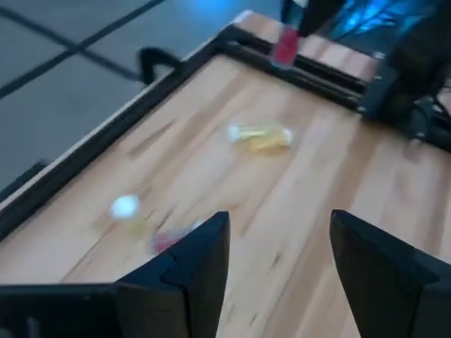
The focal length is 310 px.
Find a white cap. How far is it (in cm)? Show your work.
Location: (124, 207)
Edge pixels: (111, 207), (138, 207)
Size in the image = 138 − 111 = 27 px
Real size ≈ 3.0 cm
Distance from the camera = focal length × real size / size in the image = 310 × 3.0 / 27 = 34.4 cm
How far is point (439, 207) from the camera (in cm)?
45.9
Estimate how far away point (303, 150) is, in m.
0.498
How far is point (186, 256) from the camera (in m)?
0.071
